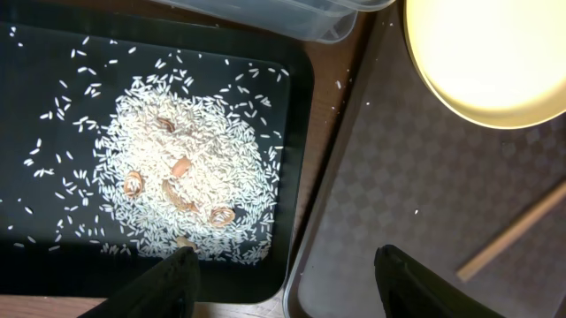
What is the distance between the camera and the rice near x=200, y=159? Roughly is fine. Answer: 219 mm
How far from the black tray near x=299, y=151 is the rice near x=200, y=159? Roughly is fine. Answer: 76 mm
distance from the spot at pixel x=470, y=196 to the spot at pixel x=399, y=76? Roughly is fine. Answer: 128 mm
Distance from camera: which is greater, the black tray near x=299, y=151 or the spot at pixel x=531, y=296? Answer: the spot at pixel x=531, y=296
